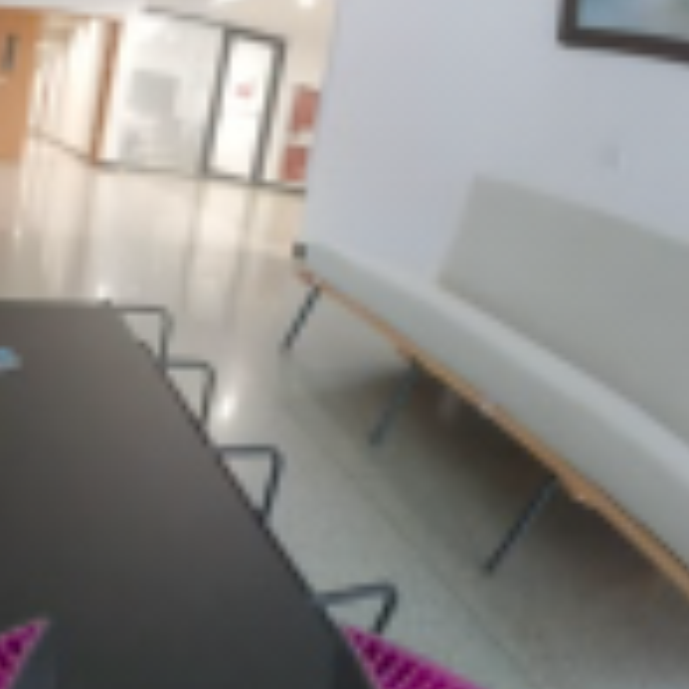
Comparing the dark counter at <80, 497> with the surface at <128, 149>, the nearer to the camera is the dark counter at <80, 497>.
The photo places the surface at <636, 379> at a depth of 1.64 m.
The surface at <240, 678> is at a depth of 0.34 m.
